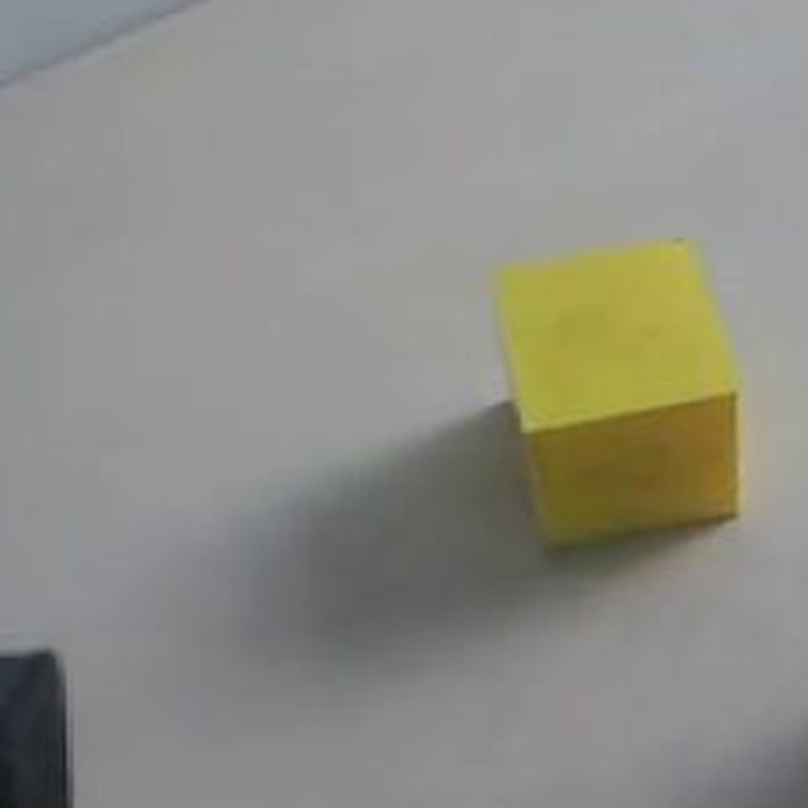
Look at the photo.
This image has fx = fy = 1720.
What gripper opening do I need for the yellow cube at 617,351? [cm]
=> 5.9 cm
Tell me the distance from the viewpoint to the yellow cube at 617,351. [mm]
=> 478 mm
